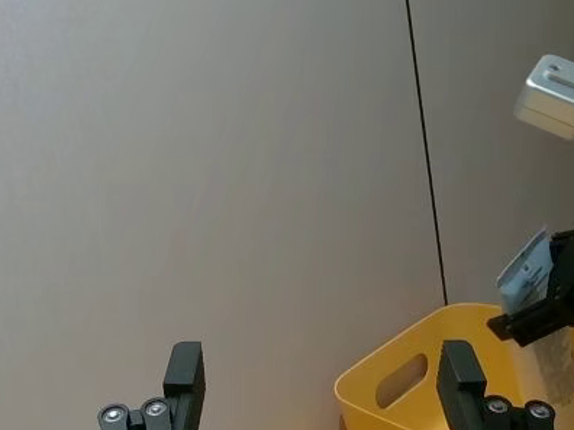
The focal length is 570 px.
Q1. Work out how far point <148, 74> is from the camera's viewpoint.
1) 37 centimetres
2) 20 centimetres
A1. 1)

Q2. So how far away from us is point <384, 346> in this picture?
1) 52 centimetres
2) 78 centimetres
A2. 1)

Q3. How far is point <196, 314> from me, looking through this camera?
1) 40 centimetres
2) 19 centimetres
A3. 1)

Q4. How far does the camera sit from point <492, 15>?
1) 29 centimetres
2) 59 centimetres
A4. 2)

